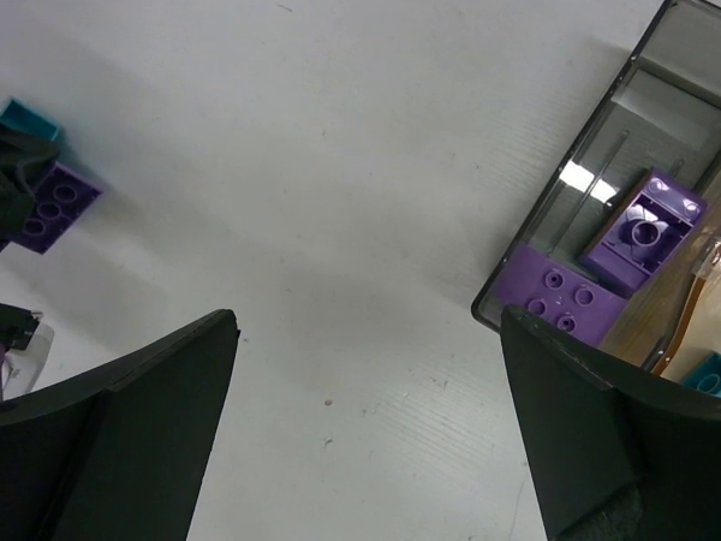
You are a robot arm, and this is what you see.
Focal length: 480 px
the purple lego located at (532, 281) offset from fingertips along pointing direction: 5.9 centimetres
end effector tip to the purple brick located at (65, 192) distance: 26.4 centimetres
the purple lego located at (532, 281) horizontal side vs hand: right
